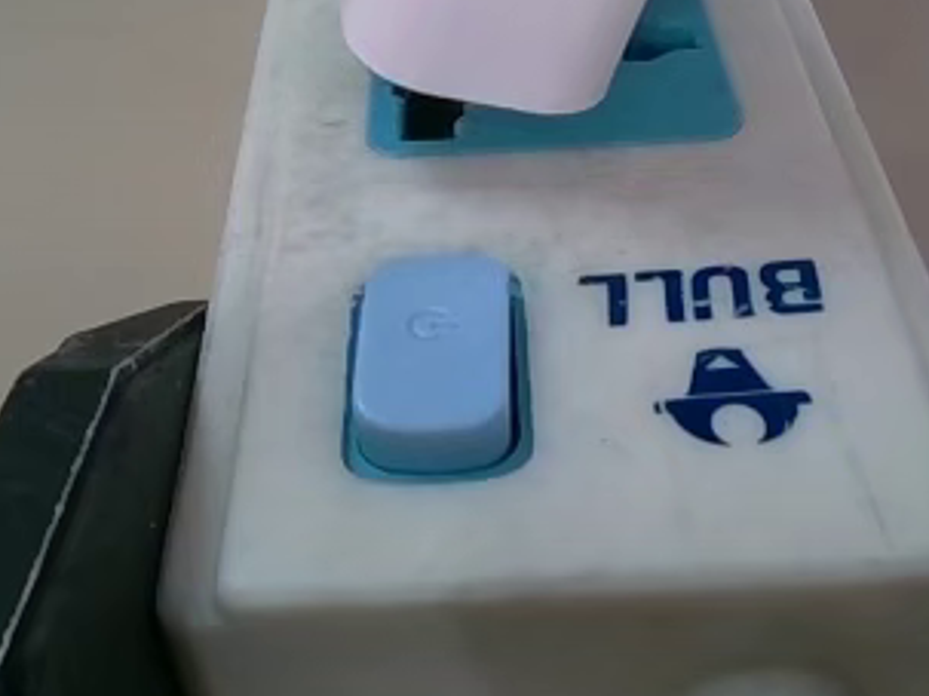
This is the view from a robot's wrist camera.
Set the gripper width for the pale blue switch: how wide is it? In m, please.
Roughly 0.011 metres

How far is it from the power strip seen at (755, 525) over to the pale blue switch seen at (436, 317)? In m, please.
Roughly 0.025 metres

